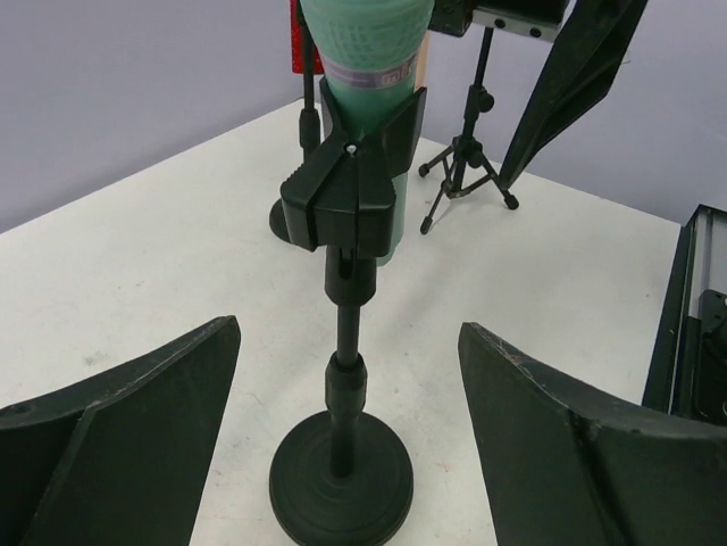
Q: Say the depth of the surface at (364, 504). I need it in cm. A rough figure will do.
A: 32 cm from the camera.
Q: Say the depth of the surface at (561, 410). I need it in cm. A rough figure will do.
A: 8 cm from the camera.
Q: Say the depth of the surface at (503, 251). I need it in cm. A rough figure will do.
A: 56 cm from the camera.
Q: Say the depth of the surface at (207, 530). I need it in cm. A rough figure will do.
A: 31 cm from the camera.
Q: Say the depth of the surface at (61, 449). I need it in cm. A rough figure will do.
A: 6 cm from the camera.
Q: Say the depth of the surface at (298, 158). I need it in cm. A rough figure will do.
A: 71 cm from the camera.
